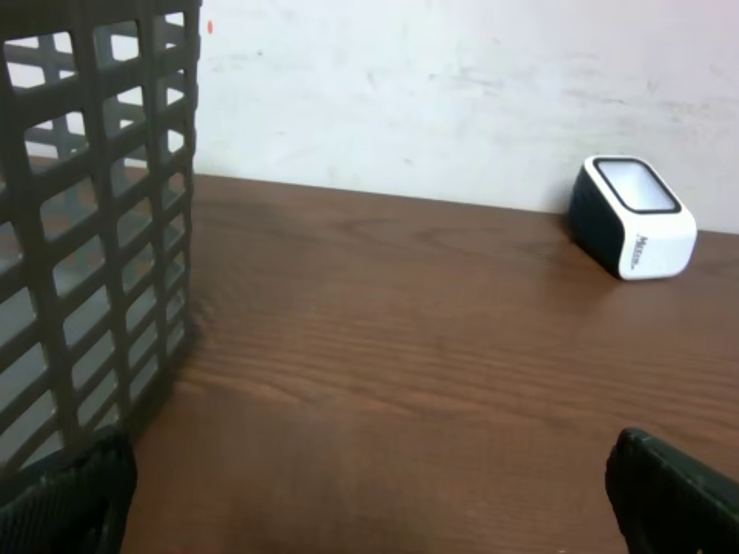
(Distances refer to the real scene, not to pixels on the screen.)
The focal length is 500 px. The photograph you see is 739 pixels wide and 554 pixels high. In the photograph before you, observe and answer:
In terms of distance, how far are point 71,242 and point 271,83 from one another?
1.417ft

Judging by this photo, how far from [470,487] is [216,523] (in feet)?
0.44

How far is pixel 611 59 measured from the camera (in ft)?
1.73

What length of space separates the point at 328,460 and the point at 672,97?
541 millimetres

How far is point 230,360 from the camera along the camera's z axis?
1.104 feet

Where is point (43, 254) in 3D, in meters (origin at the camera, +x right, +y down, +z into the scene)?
(-0.102, -0.007, 0.155)

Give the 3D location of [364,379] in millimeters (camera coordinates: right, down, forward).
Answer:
(-4, 69, 337)

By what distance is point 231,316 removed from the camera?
377 mm

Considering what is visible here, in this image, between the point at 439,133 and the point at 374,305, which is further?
the point at 439,133

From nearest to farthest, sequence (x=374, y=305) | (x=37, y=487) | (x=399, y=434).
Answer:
(x=37, y=487) → (x=399, y=434) → (x=374, y=305)

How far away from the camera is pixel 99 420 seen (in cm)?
21.8

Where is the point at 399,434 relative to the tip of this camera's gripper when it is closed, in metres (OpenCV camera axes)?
(0.019, 0.061, 0.206)

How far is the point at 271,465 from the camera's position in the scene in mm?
273

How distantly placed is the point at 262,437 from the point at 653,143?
547 mm

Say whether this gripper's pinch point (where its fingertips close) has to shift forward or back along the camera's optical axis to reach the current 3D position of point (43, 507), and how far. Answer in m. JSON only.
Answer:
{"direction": "back", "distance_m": 0.025}

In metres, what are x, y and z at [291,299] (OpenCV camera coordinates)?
(-0.063, 0.018, 0.402)

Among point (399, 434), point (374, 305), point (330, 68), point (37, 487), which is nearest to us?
point (37, 487)

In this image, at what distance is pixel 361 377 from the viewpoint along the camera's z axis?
0.34m

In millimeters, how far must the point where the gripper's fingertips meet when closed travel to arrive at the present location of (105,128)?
149

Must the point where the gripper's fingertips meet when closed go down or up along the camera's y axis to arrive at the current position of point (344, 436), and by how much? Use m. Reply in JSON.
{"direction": "down", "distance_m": 0.060}

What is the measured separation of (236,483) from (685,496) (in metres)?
0.23

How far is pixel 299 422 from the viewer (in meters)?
0.30

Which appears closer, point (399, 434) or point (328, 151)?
point (399, 434)

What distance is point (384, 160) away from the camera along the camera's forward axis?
1.936ft

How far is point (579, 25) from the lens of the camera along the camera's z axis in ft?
1.68

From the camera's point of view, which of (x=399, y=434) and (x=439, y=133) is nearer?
(x=399, y=434)

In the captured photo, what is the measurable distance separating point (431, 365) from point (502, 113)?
33.6 cm
